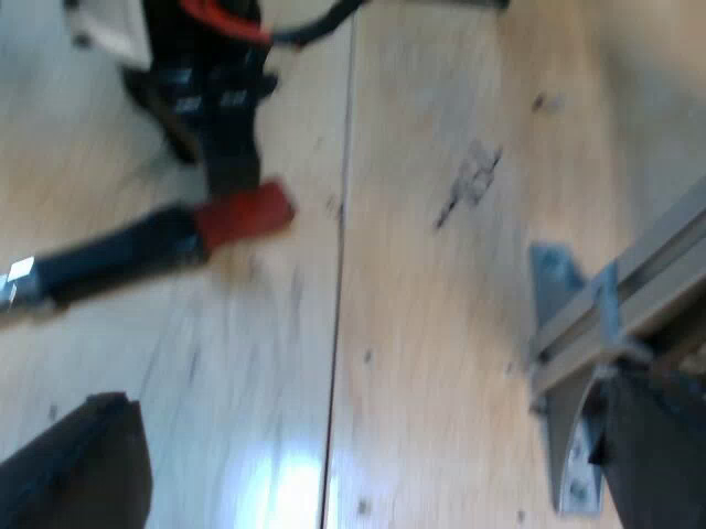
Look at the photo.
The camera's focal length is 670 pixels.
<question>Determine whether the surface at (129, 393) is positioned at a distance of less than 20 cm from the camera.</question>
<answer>No.</answer>
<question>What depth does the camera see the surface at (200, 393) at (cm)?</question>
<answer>About 30.2 cm.</answer>
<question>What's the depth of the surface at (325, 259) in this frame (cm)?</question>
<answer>About 33.9 cm.</answer>
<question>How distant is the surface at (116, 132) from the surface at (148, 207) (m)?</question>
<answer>About 0.050 m.</answer>
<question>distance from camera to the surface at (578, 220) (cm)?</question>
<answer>About 36.7 cm.</answer>
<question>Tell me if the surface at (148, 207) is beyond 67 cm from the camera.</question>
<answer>No.</answer>
